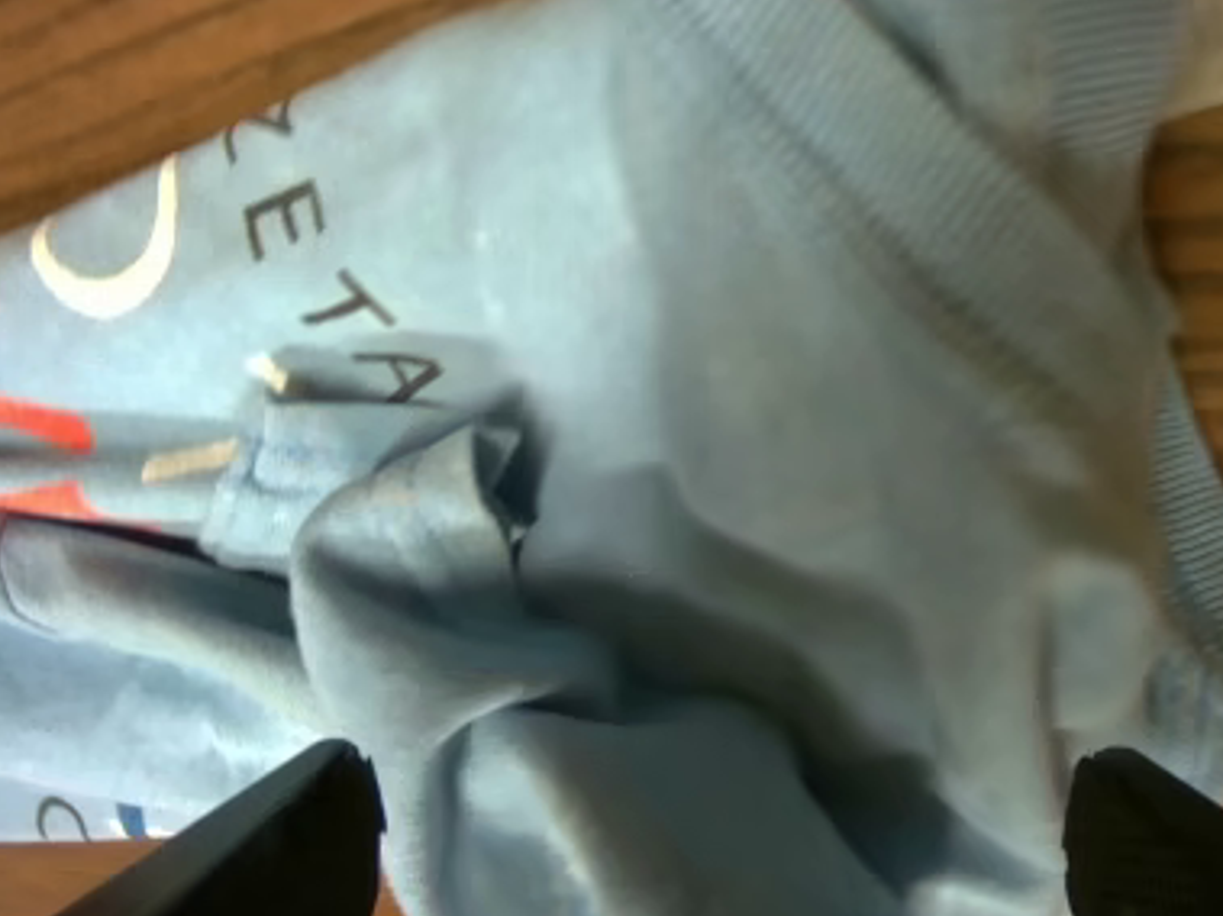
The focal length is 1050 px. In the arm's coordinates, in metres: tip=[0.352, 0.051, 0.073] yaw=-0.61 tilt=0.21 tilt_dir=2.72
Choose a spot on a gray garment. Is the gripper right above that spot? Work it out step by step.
Gray garment: pixel (624, 372)
Going straight down, the gripper lands at: (797, 523)
Error right in the picture ≈ -0.027 m
Error up in the picture ≈ 0.013 m
Picture right, in the arm's axes = (cos(yaw), sin(yaw)) = (cos(-0.61), sin(-0.61)) = (0.820, -0.573)
Picture up, in the arm's axes = (-sin(yaw), cos(yaw)) = (0.573, 0.820)
Move = error right × picture right + error up × picture up = -0.027 × (0.820, -0.573) + 0.013 × (0.573, 0.820) = (-0.015, 0.026) m
Goal = tip + move = (0.352, 0.051) + (-0.015, 0.026) = (0.337, 0.077) m
Distance to move = √((-0.015)² + 0.026²) = 0.030 m
Lined up (within 0.02 m)? 0.030 ≥ 0.02, so no
